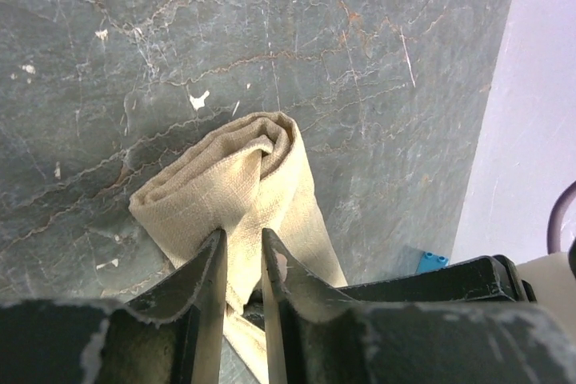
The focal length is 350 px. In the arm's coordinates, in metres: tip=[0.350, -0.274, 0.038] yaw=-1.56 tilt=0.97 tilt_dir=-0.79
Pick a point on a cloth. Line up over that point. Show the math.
Cloth: at (235, 187)
Where the gripper would land: (239, 235)
Error right in the image ≈ -0.004 m
Error up in the image ≈ 0.023 m
Image right, in the arm's axes = (cos(yaw), sin(yaw)) = (cos(-1.56), sin(-1.56)) = (0.011, -1.000)
Image up, in the arm's axes = (-sin(yaw), cos(yaw)) = (1.000, 0.011)
Move = error right × image right + error up × image up = -0.004 × (0.011, -1.000) + 0.023 × (1.000, 0.011) = (0.023, 0.004) m
Target = tip + move = (0.350, -0.274) + (0.023, 0.004) = (0.373, -0.270) m
Distance to move = √(0.023² + 0.004²) = 0.023 m
Lined up already (within 0.02 m)? 0.023 ≥ 0.02, so no
